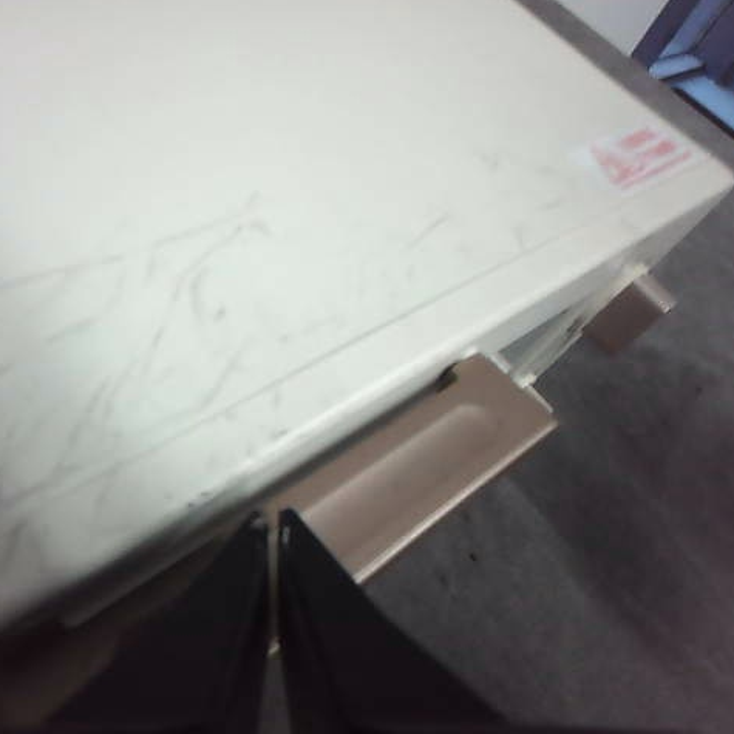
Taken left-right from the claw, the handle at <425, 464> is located 0.033 metres to the right.
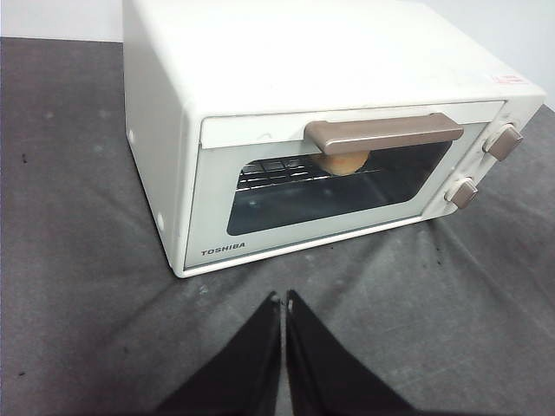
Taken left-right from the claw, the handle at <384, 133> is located 0.072 metres to the right.
